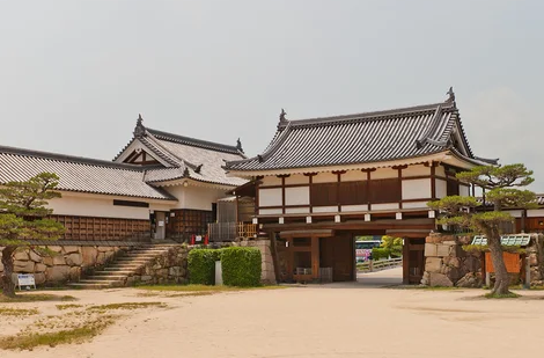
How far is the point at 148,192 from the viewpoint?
127 feet

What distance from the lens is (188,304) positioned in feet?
75.2

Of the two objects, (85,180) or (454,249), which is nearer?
(454,249)

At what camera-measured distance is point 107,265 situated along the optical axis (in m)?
34.8

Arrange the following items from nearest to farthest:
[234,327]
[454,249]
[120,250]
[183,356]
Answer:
[183,356], [234,327], [454,249], [120,250]

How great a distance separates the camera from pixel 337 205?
34505 millimetres

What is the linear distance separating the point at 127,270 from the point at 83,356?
21618mm

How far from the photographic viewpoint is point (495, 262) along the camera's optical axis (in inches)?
992

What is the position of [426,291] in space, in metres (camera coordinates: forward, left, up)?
(28.20, -6.68, -4.85)

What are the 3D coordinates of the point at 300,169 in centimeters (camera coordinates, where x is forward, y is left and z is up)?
(3460, -149, 49)

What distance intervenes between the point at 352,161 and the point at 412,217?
162 inches

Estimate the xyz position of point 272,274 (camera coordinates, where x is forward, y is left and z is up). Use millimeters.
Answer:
(35493, -36, -5112)

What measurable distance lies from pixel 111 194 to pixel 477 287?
19.5 meters

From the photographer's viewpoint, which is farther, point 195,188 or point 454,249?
point 195,188

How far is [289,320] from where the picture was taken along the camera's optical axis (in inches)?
690

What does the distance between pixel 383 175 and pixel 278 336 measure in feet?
66.3

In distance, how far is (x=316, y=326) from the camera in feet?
53.3

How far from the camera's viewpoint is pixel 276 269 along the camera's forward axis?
36330mm

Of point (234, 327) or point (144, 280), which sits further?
point (144, 280)

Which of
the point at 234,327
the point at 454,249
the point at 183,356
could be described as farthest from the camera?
the point at 454,249

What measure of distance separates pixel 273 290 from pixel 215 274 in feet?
14.4

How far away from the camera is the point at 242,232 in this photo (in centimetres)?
3767

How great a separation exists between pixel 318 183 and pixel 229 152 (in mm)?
17151
